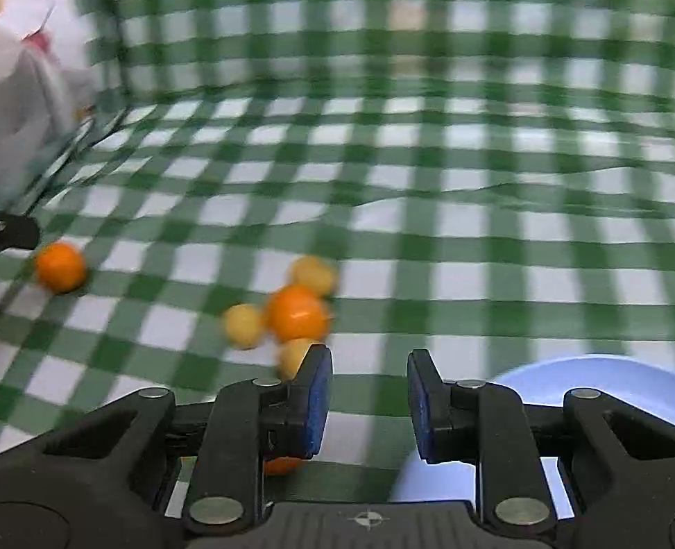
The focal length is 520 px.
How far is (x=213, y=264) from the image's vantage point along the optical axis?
0.370 meters

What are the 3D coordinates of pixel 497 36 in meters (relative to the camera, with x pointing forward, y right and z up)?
(0.462, 0.159, 0.237)

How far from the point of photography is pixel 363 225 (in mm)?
380

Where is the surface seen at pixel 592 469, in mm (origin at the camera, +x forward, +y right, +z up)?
(71, 40, -32)

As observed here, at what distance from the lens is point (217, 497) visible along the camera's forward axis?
6.4 centimetres

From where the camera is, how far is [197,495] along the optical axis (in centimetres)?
6.4

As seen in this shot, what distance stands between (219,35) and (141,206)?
8.76 inches

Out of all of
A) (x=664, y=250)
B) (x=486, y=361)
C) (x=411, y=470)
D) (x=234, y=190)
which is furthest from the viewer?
(x=234, y=190)

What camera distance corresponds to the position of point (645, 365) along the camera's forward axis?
9.53 inches

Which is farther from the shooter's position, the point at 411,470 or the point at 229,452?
the point at 411,470

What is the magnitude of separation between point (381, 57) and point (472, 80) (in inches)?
3.85

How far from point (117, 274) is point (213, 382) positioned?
12.9 centimetres

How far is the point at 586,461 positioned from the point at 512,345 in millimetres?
228

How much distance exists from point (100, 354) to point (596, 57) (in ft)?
1.709

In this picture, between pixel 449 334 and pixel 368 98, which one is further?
pixel 368 98

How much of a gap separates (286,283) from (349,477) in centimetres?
14.7

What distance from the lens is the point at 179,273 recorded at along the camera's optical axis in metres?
0.365

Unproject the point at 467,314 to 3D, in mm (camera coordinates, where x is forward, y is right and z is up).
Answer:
(316, 81, -25)

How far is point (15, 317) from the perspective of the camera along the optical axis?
33.9cm

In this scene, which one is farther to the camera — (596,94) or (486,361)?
(596,94)

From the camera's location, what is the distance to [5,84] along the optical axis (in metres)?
0.400

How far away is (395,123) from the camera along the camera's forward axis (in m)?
0.474

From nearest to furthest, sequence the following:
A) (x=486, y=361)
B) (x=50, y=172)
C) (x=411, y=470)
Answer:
1. (x=411, y=470)
2. (x=486, y=361)
3. (x=50, y=172)
